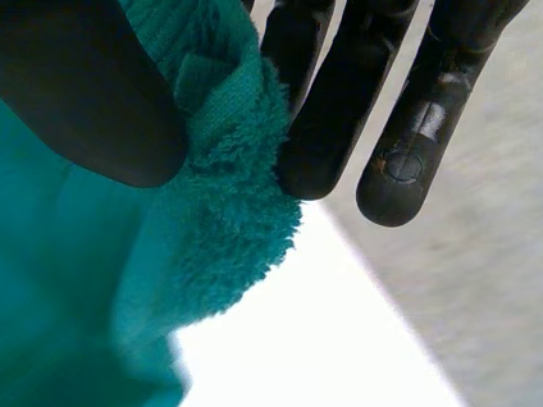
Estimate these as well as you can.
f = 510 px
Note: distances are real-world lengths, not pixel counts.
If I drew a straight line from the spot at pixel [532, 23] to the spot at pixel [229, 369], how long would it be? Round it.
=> Close to 53 cm.
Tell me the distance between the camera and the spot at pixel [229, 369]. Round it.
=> About 41 cm from the camera.
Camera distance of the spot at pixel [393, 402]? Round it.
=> Around 58 cm.
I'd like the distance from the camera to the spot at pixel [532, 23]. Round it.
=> Approximately 62 cm.
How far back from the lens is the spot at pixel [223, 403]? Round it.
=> 39 cm, roughly.
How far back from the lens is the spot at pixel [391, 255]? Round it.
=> It's 74 cm away.
